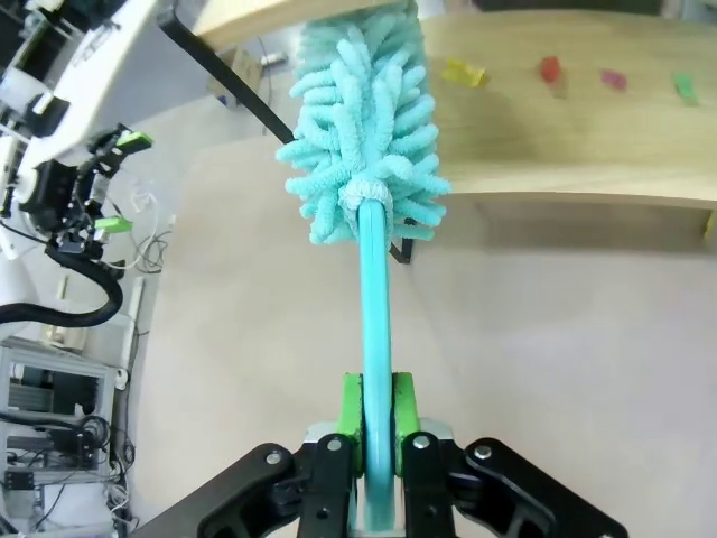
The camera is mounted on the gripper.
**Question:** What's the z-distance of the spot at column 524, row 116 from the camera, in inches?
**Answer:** about 11 inches

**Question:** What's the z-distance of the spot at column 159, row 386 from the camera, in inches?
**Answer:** about 22 inches

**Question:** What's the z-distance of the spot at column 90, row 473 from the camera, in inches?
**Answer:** about 60 inches

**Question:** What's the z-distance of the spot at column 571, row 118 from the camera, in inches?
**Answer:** about 10 inches

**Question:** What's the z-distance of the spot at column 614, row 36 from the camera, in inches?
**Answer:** about 10 inches

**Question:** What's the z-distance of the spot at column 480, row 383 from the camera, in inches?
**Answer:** about 15 inches

